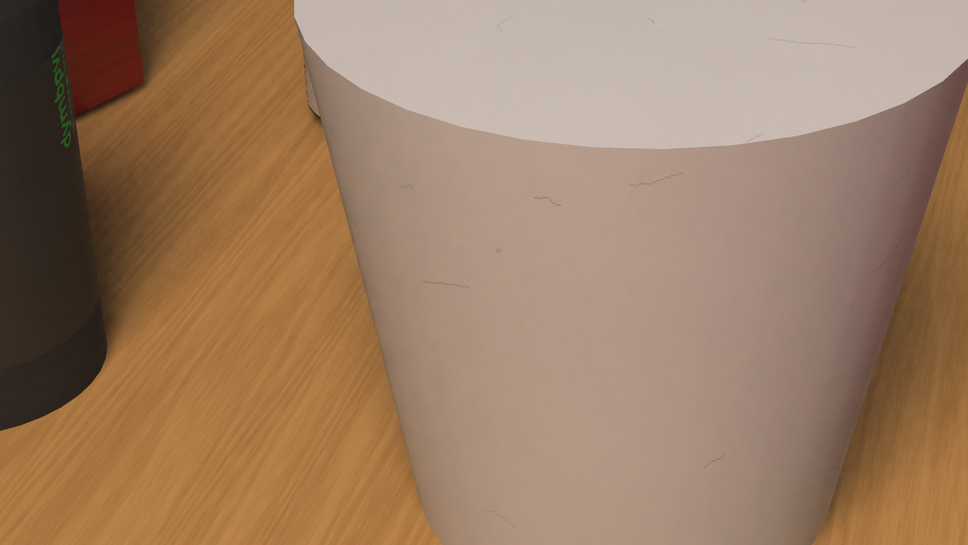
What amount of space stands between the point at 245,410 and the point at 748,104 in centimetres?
15.8

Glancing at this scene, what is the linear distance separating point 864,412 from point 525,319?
0.123 meters

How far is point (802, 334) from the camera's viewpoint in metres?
0.317

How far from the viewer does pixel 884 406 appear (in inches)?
16.12

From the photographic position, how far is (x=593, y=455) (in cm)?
32.7

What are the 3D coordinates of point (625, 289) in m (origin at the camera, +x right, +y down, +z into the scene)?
(0.022, 0.003, 0.302)

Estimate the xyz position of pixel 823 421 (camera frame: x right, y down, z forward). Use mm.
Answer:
(60, 26, 339)

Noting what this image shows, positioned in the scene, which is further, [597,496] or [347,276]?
[347,276]

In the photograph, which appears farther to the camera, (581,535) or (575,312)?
(581,535)

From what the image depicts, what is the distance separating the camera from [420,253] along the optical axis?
316 millimetres

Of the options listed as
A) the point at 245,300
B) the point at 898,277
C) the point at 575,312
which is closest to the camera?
the point at 575,312

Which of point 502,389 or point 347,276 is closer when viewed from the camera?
point 502,389

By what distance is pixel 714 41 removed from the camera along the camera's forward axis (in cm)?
31.5

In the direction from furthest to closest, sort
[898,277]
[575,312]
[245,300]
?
1. [245,300]
2. [898,277]
3. [575,312]

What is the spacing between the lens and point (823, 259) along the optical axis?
30.7 cm

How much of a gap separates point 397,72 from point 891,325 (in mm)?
173

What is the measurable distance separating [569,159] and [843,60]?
2.07 inches

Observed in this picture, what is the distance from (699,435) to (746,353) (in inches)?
0.74

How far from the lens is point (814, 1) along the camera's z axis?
32.7 centimetres

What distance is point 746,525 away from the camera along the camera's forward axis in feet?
1.132

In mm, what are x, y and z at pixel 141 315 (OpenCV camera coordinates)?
(-79, 10, 444)

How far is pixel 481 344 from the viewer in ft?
1.050
